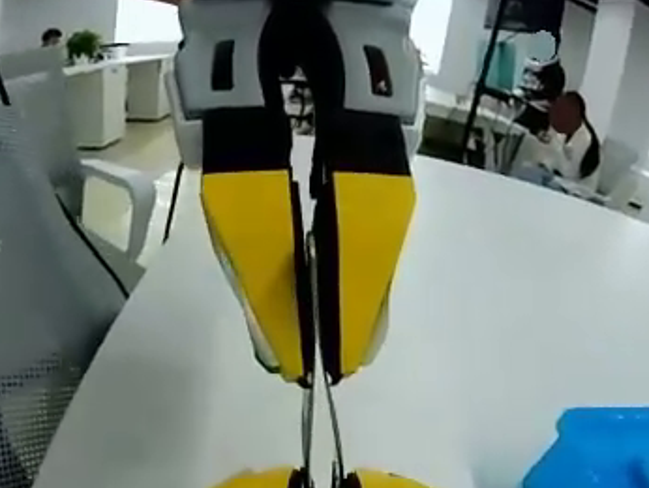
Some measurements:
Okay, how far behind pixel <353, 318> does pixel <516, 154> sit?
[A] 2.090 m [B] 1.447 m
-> A
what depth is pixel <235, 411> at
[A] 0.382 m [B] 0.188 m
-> B
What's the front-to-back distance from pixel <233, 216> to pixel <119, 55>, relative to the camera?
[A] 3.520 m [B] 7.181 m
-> A
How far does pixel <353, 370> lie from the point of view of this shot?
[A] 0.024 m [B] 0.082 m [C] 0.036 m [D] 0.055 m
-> B
